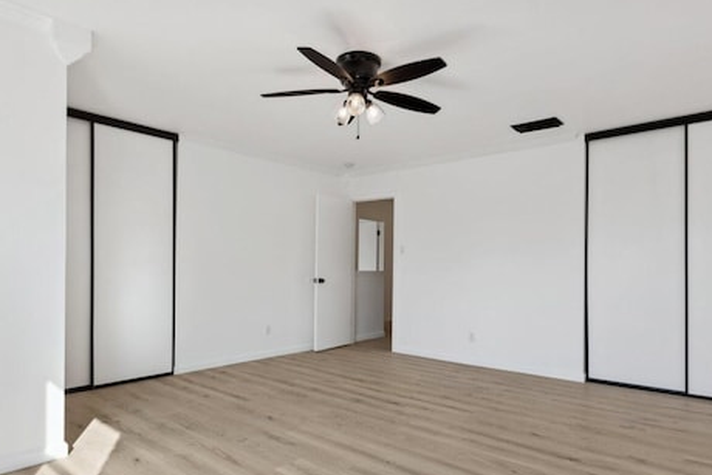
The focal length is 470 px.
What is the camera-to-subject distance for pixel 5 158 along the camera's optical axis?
264 cm

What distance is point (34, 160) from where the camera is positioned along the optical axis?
276 centimetres

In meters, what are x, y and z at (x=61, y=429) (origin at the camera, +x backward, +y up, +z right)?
(-2.76, -1.18, -1.81)

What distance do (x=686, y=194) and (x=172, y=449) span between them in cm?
495

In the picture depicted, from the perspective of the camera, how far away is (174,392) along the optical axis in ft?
14.1

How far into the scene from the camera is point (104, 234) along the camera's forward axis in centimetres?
455

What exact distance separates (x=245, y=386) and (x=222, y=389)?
24 cm

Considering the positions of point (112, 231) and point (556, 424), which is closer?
point (556, 424)

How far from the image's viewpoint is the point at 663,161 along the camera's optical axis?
15.4 feet

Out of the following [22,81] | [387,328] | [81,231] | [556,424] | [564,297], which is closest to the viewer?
[22,81]

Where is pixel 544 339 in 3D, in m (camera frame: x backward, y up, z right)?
(-5.26, -1.17, 2.12)

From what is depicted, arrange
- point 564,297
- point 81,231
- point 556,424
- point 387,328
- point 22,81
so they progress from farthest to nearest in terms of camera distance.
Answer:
point 387,328
point 564,297
point 81,231
point 556,424
point 22,81

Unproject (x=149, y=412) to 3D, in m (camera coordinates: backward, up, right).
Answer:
(-3.68, -1.43, -1.69)

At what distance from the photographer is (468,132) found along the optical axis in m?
5.10

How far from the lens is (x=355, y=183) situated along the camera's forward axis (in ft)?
23.7

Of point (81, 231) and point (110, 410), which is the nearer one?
point (110, 410)

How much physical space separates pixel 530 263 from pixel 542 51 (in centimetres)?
280

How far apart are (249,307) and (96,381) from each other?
192cm

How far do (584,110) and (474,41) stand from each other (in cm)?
191

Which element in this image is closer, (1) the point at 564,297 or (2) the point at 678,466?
(2) the point at 678,466

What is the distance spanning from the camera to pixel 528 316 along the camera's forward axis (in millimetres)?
5394

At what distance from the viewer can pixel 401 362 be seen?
5.81 metres

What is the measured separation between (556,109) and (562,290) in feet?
6.48
